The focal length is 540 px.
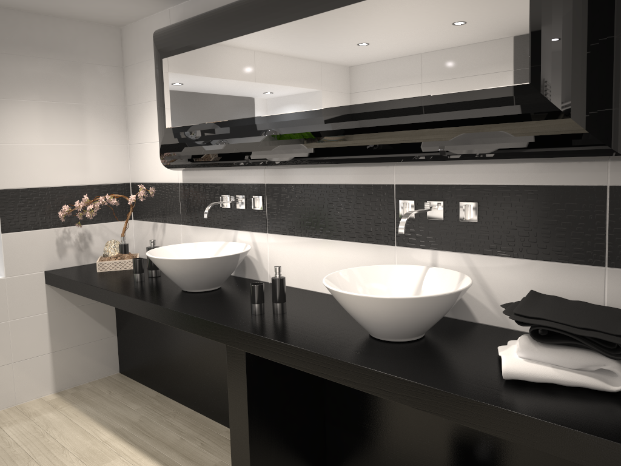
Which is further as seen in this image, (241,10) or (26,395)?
(26,395)

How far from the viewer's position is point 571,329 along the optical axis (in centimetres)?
152

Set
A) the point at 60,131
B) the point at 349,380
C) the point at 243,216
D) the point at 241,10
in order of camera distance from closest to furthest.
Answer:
the point at 349,380 < the point at 241,10 < the point at 243,216 < the point at 60,131

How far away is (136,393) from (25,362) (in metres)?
0.74

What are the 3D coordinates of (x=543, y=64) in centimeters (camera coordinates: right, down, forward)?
(72, -47, 166)

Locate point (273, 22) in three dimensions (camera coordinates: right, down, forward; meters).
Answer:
(-0.17, -0.88, 2.45)

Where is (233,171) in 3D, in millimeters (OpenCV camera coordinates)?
(-450, -258, 3155)

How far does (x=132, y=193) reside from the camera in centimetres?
400

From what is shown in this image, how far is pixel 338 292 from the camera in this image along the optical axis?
1891mm

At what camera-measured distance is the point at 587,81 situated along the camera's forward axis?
5.29 ft

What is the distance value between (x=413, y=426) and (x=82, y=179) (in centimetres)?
276

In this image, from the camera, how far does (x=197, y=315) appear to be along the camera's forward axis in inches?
94.4

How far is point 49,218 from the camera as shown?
3589 millimetres

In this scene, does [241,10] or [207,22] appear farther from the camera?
[207,22]

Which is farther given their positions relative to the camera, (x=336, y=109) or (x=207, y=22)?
(x=207, y=22)

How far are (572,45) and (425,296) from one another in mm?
892

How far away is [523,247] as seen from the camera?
6.62ft

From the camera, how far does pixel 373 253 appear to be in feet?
8.20

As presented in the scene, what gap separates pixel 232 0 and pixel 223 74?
58cm

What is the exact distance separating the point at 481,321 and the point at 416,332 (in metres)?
0.38

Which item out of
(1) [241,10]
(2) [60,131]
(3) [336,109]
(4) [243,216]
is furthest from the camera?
(2) [60,131]

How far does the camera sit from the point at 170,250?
308cm

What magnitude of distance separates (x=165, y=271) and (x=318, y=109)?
118 centimetres
